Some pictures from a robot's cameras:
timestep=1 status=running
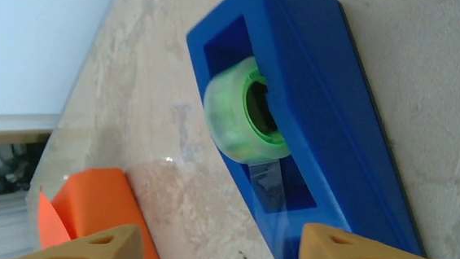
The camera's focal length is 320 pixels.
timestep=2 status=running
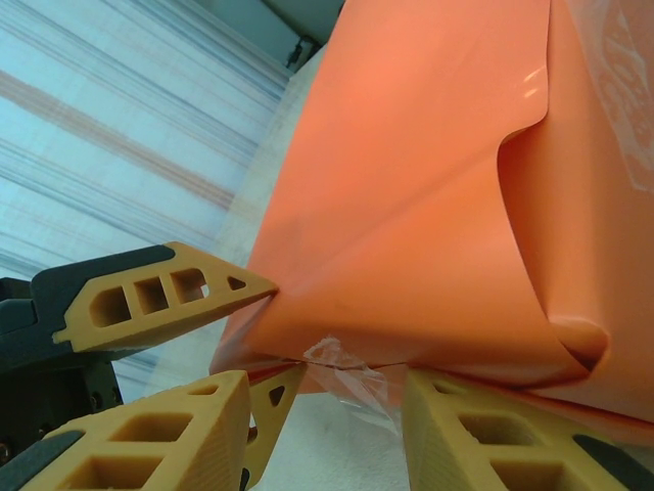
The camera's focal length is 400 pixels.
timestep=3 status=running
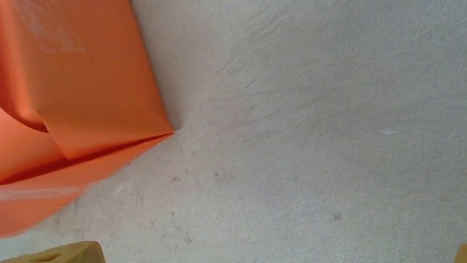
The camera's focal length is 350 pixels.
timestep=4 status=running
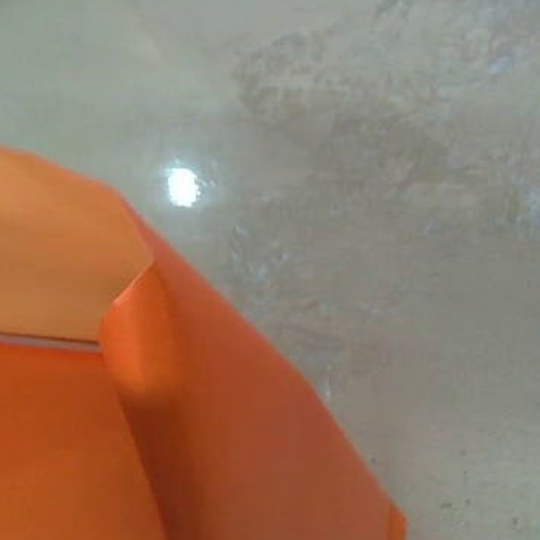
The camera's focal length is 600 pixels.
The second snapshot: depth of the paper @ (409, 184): 0.104 m
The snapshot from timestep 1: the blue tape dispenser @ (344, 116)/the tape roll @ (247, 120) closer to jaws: The tape roll
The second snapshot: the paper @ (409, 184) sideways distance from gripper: Right 0.021 m
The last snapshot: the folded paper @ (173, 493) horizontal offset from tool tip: Left 0.016 m
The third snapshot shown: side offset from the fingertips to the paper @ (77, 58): Left 0.085 m
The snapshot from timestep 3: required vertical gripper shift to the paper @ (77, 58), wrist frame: Up 0.036 m
